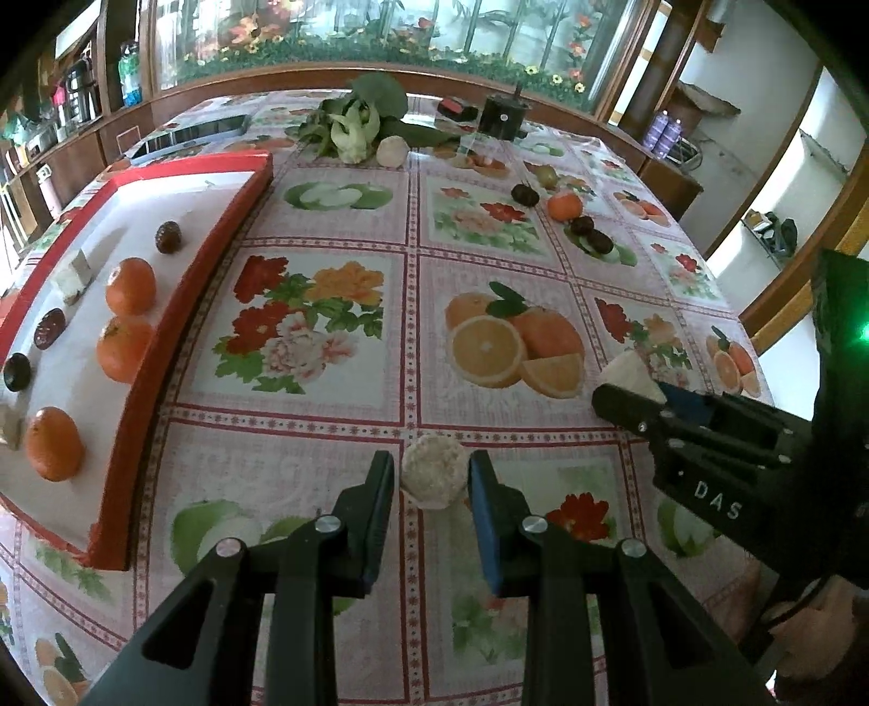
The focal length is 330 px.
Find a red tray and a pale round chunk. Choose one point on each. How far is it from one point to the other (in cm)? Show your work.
Red tray: pixel (180, 303), depth ≈ 12.6 cm
Pale round chunk: pixel (434, 470), depth ≈ 11.4 cm
Offset in the image plane ≈ 14.0 cm
Depth offset = 12.6 - 11.4 = 1.2 cm
Total distance = √(offset in the image plane² + depth offset²) = √(14.0² + 1.2²) = 14.1 cm
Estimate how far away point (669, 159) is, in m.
0.931
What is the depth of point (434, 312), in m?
0.181
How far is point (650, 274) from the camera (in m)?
0.260
